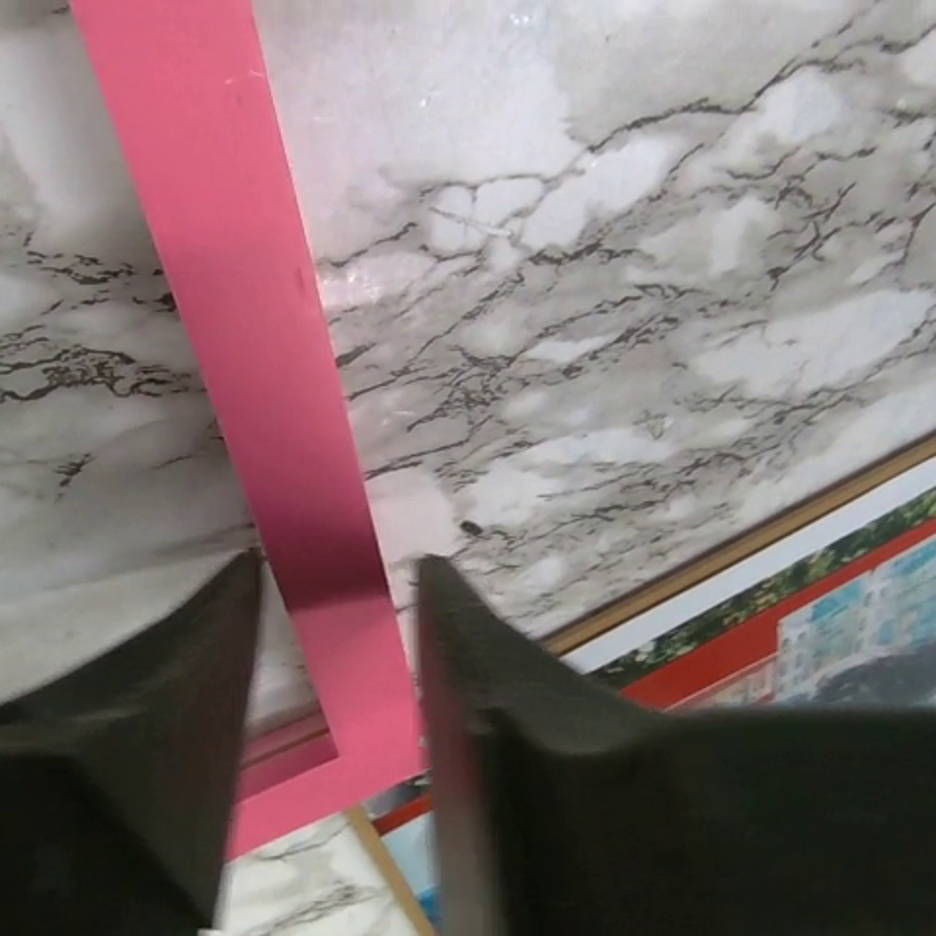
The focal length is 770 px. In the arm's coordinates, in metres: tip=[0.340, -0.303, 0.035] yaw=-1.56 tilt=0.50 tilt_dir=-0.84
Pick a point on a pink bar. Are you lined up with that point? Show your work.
Pink bar: pixel (182, 69)
Spot straight below the gripper: (342, 573)
Offset right in the picture ≈ -0.019 m
Offset up in the picture ≈ 0.088 m
Picture right, in the arm's axes = (cos(yaw), sin(yaw)) = (cos(-1.56), sin(-1.56)) = (0.011, -1.000)
Picture up, in the arm's axes = (-sin(yaw), cos(yaw)) = (1.000, 0.011)
Move = offset right × picture right + offset up × picture up = -0.019 × (0.011, -1.000) + 0.088 × (1.000, 0.011) = (0.088, 0.020) m
Goal = tip + move = (0.340, -0.303) + (0.088, 0.020) = (0.428, -0.283) m
Distance to move = √(0.088² + 0.020²) = 0.090 m
Lined up (within 0.02 m)? 0.090 ≥ 0.02, so no
